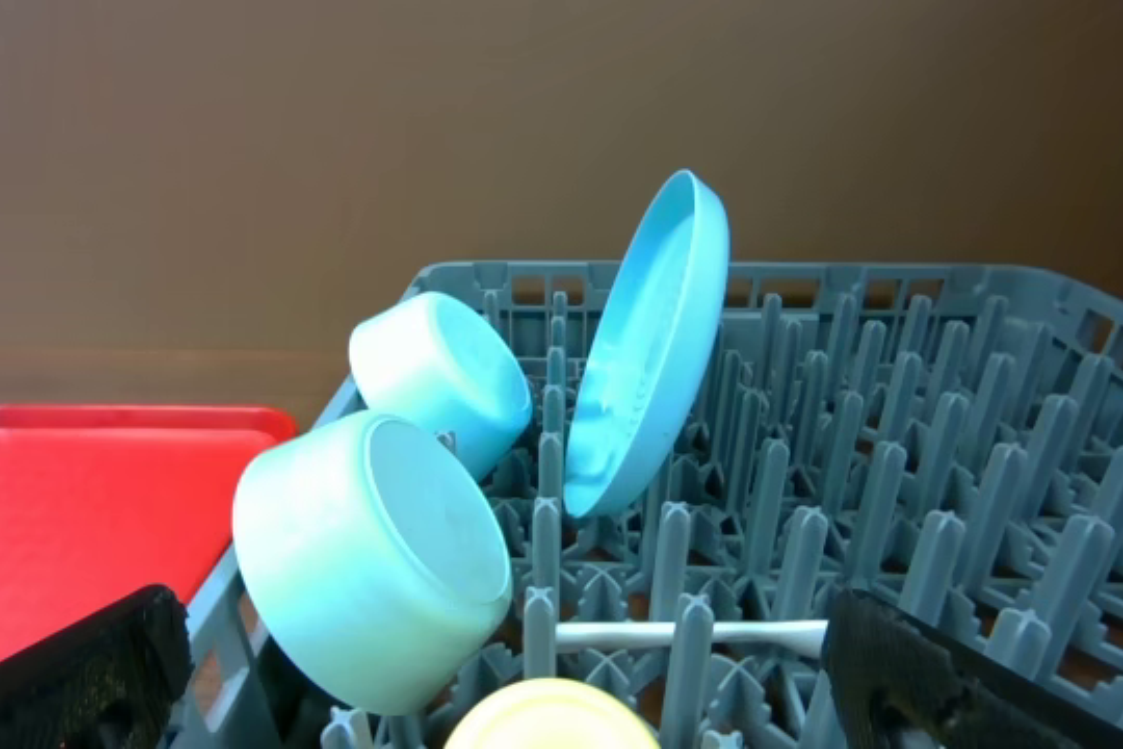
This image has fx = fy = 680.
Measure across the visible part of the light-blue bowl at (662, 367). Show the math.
Actual size ≈ 15.4 cm
Edges: (596, 514), (705, 186)
Size in pixels = sqrt((705 - 596)^2 + (514 - 186)^2) = 346 px
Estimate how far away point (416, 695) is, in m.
0.239
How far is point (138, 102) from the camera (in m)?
0.571
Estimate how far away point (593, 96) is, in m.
0.528
